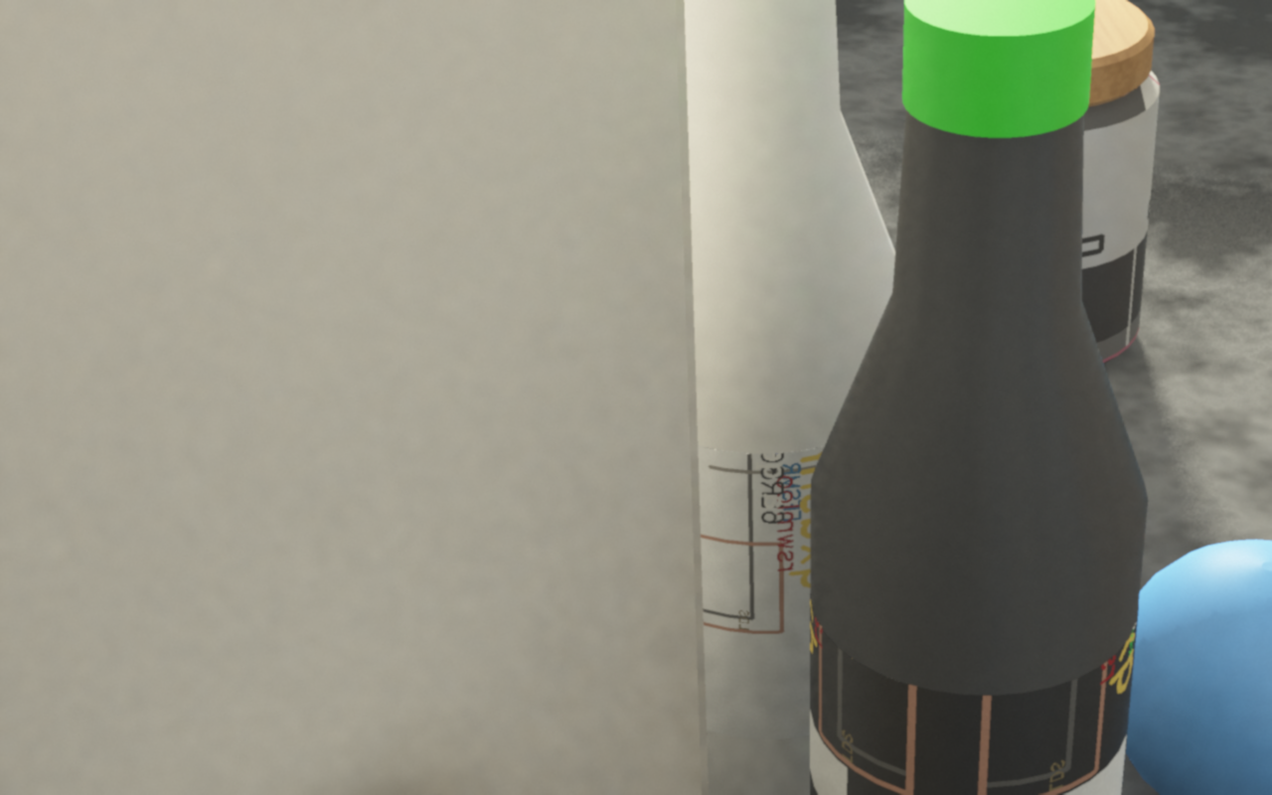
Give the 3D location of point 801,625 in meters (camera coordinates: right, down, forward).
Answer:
(0.035, 0.049, 0.487)

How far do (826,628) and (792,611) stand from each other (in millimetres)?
74

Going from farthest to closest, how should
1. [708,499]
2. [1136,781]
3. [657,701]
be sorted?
[1136,781] → [708,499] → [657,701]

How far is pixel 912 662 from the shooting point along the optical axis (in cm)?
39.5

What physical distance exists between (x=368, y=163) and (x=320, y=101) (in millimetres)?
14

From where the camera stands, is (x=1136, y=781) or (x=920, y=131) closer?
(x=920, y=131)

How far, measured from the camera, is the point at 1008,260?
0.367 meters

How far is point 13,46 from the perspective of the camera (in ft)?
0.986

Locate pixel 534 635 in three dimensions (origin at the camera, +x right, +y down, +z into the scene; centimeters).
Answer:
(-1.8, 4.2, 40.2)

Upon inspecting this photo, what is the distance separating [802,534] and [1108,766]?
87 millimetres

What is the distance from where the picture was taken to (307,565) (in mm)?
366

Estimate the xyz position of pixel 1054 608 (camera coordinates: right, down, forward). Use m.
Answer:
(0.071, 0.036, 0.387)

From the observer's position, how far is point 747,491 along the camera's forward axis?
1.538ft

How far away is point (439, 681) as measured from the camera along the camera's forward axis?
0.393 metres

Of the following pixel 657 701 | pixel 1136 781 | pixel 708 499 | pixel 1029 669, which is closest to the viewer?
pixel 1029 669

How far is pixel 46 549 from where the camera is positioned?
0.336 m

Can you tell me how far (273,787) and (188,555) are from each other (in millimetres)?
52

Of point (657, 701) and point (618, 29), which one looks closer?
point (618, 29)

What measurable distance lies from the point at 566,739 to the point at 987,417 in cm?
10.1

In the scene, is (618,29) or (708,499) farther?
(708,499)

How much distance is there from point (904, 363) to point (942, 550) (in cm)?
3.2

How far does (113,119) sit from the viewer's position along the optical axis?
0.313 meters

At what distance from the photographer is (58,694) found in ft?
1.141
